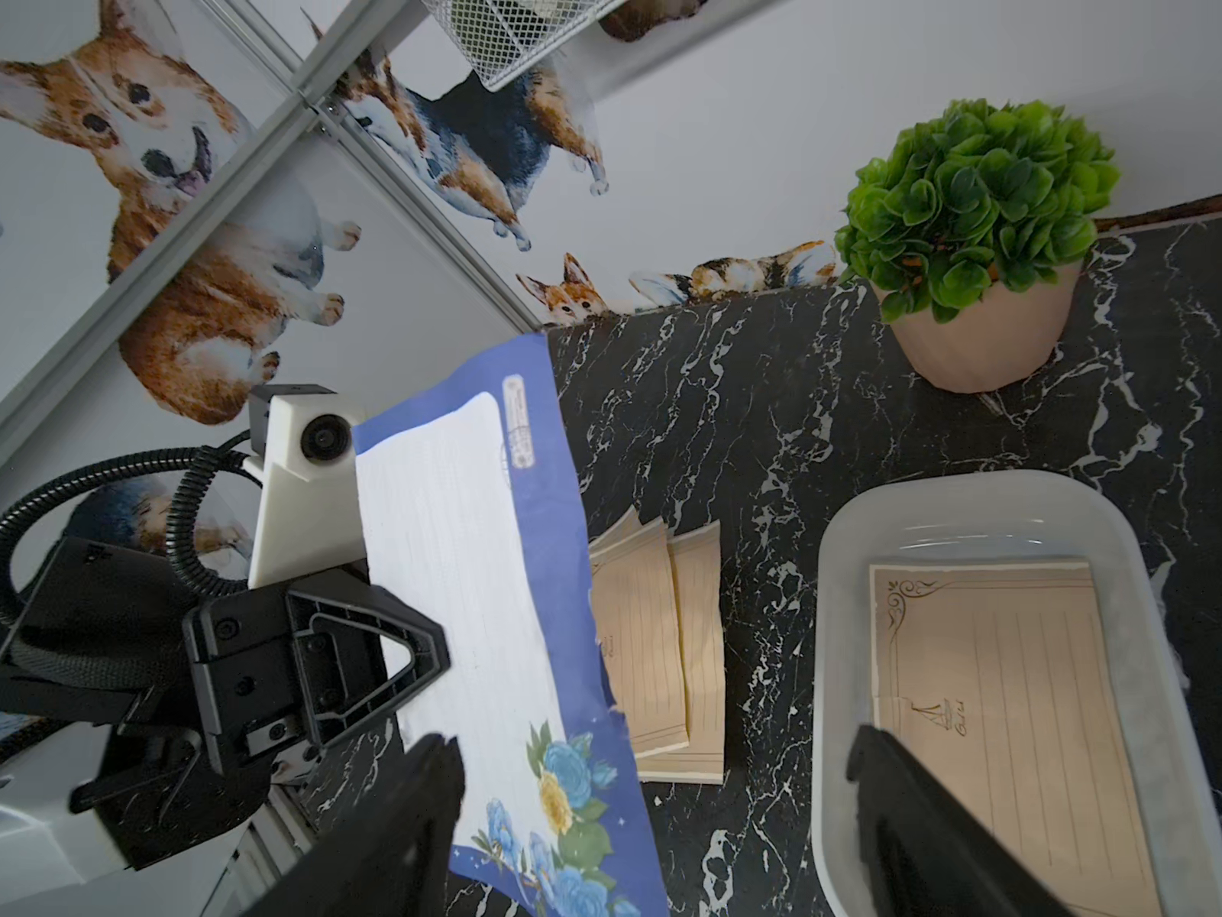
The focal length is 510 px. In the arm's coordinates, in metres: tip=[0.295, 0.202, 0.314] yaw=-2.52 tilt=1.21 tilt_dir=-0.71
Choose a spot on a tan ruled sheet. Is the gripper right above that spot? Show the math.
Tan ruled sheet: at (992, 689)
Spot straight below the gripper: (943, 863)
Gap right in the image ≈ 0.055 m
Gap up in the image ≈ 0.079 m
Image right, in the arm's axes = (cos(yaw), sin(yaw)) = (cos(-2.52), sin(-2.52)) = (-0.813, -0.582)
Image up, in the arm's axes = (-sin(yaw), cos(yaw)) = (0.582, -0.813)
Move = gap right × image right + gap up × image up = 0.055 × (-0.813, -0.582) + 0.079 × (0.582, -0.813) = (0.001, -0.096) m
New position = tip + move = (0.295, 0.202) + (0.001, -0.096) = (0.296, 0.106) m
Length of the move = √(0.001² + (-0.096)²) = 0.096 m
Lined up (within 0.02 m)? 0.096 ≥ 0.02, so no
